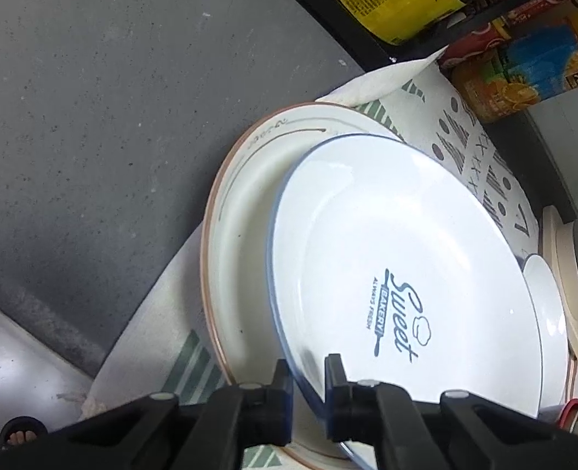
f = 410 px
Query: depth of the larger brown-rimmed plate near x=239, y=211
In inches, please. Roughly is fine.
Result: Approx. 7 inches.
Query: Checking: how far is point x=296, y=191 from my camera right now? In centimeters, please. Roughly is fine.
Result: Approx. 19 centimeters.
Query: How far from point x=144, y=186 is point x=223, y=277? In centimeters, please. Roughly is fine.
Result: Approx. 6 centimeters.
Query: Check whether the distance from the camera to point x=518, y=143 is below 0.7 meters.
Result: Yes.
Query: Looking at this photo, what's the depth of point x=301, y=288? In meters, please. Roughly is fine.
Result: Approx. 0.18 meters.
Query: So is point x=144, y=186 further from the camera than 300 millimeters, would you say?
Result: No.
